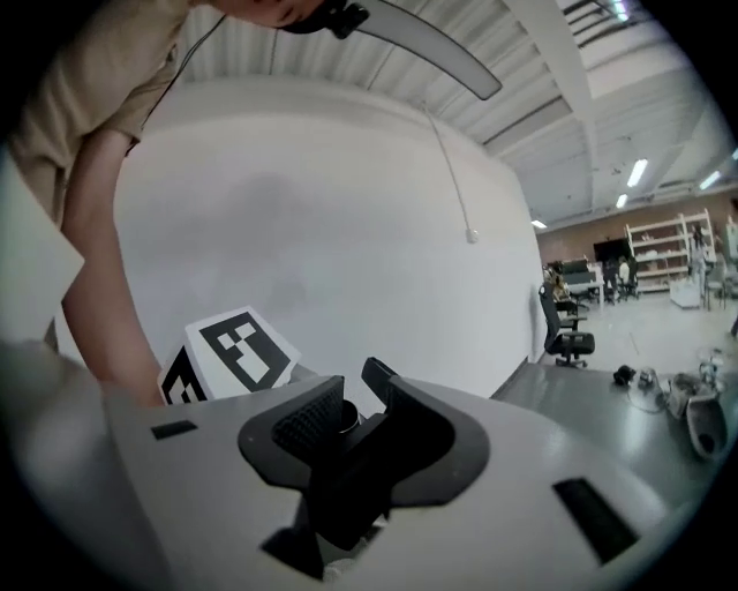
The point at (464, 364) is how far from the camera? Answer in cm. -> 100.7 centimeters, roughly.
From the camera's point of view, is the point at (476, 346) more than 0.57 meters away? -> Yes.
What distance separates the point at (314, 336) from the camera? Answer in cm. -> The camera is 65.7 centimeters from the point at (314, 336).
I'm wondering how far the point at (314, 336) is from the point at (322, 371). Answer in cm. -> I'd say 14.7 centimeters.
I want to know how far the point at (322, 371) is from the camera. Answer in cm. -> Roughly 65.9 centimeters from the viewpoint.
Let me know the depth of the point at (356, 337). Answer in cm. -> 73.1 centimeters, roughly.
